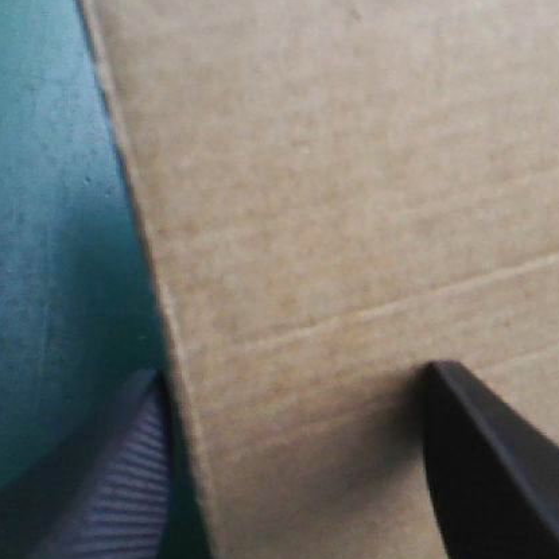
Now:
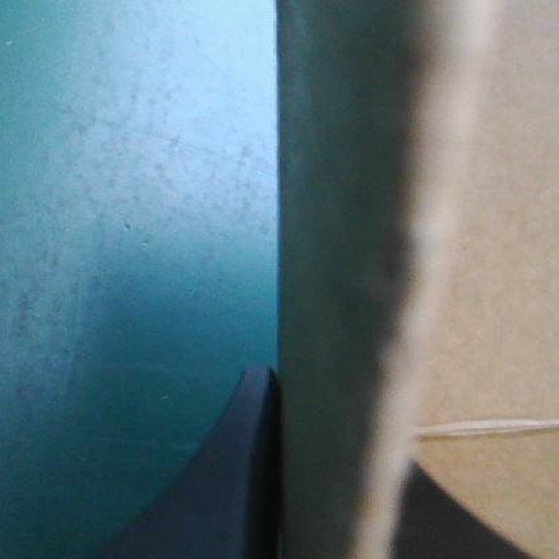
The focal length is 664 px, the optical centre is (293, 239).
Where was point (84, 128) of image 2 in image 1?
[34, 89]
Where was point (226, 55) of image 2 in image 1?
hidden
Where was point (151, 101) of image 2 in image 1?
hidden
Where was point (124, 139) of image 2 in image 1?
[75, 95]
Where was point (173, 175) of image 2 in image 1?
hidden
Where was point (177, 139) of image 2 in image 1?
hidden
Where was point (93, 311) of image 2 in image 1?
[64, 263]
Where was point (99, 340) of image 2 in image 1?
[72, 289]
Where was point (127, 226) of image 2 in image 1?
[87, 180]
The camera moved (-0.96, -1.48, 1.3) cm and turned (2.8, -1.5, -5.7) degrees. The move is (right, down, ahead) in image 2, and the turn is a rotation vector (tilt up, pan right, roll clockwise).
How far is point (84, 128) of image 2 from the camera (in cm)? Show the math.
Same point in image 1: (34, 89)
Lens distortion: small
With the camera's turn undone = (34, 89) rotated by (-2.8, 1.5, 5.7) degrees = (71, 100)
Disparity in y = 100 - 128 = -28 px
Pixels from centre = 100 - 239 = -139 px
Depth = (focal length * move down - pixels from centre * move ahead) / disparity = (664 * (-1.48) - (-139) * 1.3) / (-28) = (-982.72 - (-180.7)) / (-28) = -802.02 / (-28) = 28.6 cm
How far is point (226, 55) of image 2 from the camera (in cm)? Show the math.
Same point in image 1: hidden, so can't triangulate
Depth by eye: about 32.5 cm
